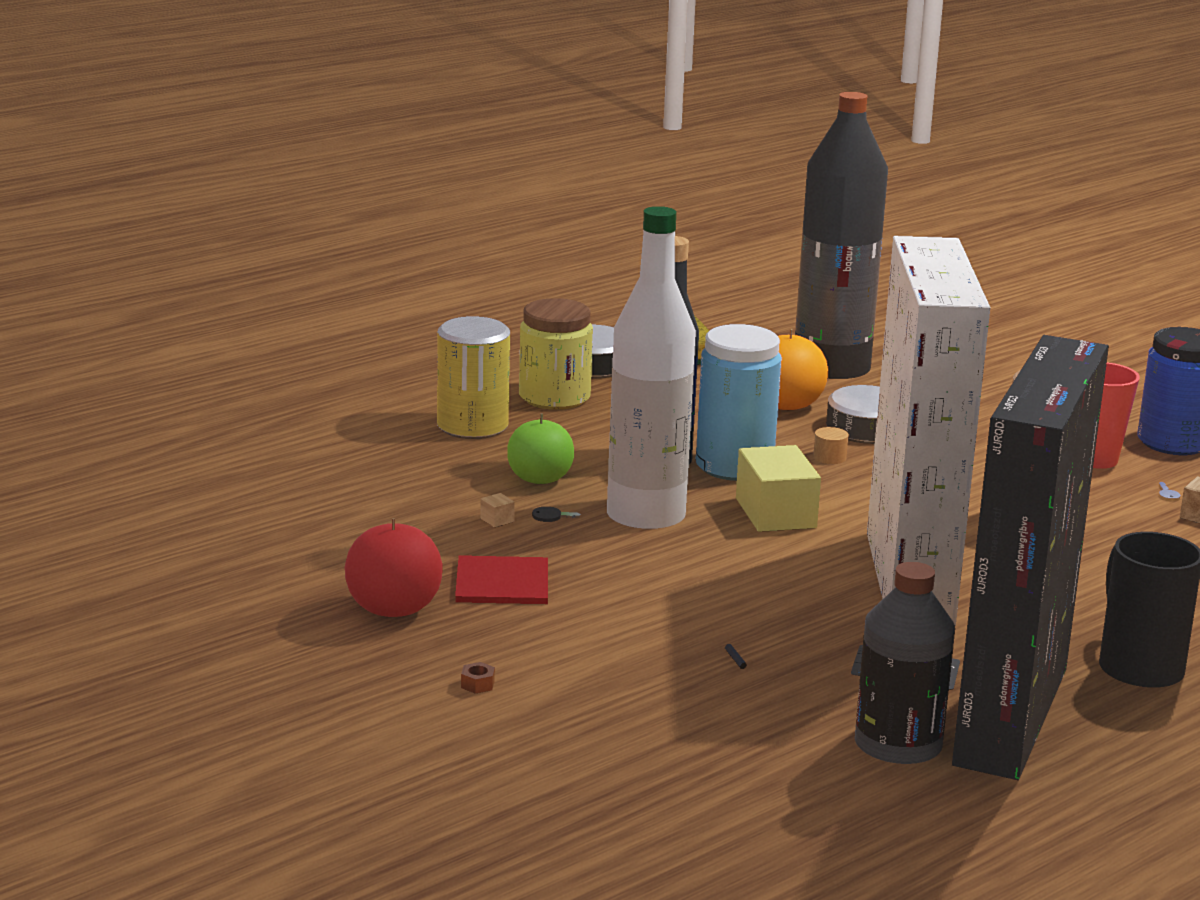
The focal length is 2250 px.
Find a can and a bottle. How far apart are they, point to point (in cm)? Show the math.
Can: pixel (473, 377), depth ≈ 228.0 cm
Bottle: pixel (651, 389), depth ≈ 207.2 cm
Offset in the image plane ≈ 17.7 cm
Depth offset = 228.0 − 207.2 = 20.8 cm
Straight-line distance = √(offset in the image plane² + depth offset²) = √(17.7² + 20.8²) = 27.3 cm
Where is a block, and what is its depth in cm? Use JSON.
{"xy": [778, 488], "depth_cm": 211.4}
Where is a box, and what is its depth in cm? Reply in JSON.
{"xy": [927, 413], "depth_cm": 188.6}
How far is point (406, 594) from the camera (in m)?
1.907
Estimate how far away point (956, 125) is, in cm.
353.0
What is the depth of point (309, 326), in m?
2.600
